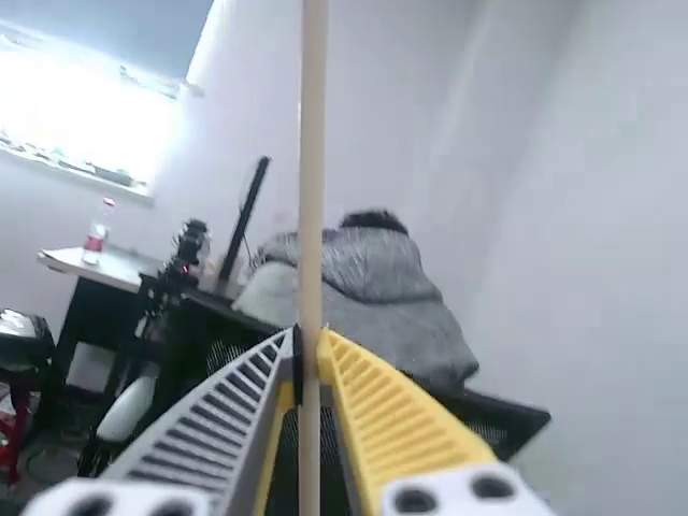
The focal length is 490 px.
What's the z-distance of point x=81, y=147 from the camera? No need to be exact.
Point x=81, y=147 sits about 215 cm away.
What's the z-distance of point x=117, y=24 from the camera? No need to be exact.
I'd estimate 212 cm.
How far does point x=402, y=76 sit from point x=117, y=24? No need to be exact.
Approximately 127 cm.
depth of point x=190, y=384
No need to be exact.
Roughly 56 cm.
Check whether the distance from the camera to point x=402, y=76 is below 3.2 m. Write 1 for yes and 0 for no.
1
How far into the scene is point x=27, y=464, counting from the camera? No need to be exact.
Close to 155 cm.
